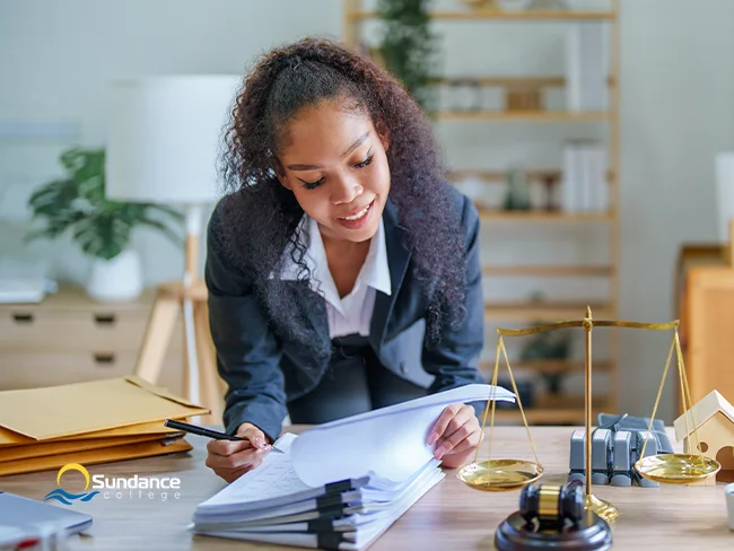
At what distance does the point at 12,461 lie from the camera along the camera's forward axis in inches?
55.2

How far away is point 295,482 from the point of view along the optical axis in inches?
48.3

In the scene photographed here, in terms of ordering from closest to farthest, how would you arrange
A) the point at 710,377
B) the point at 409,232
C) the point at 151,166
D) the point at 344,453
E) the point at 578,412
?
the point at 344,453, the point at 409,232, the point at 151,166, the point at 710,377, the point at 578,412

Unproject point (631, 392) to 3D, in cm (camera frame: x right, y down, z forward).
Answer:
(104, 46, 392)

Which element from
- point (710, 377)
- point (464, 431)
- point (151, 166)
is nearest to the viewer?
point (464, 431)

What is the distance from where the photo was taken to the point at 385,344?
1.84 meters

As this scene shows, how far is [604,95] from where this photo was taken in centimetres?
356

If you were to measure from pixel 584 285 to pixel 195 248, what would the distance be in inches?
66.8

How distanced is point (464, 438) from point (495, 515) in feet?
0.58

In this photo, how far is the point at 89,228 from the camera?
3.54 metres

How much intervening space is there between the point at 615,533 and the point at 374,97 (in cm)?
76

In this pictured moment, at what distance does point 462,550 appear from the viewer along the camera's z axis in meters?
1.10

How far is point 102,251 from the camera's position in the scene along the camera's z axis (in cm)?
347

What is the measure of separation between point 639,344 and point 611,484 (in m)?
2.68

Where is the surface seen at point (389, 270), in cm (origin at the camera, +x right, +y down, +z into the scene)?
(4, -1, 172)

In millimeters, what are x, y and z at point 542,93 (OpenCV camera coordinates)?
(669, -695, 3791)

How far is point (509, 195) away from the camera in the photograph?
12.0ft

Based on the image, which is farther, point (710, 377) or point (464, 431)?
point (710, 377)

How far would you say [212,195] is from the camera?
264cm

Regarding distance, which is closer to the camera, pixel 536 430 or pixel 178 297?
pixel 536 430

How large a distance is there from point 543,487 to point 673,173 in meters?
2.96

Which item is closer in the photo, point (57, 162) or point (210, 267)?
point (210, 267)

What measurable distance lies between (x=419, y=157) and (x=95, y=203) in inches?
83.3
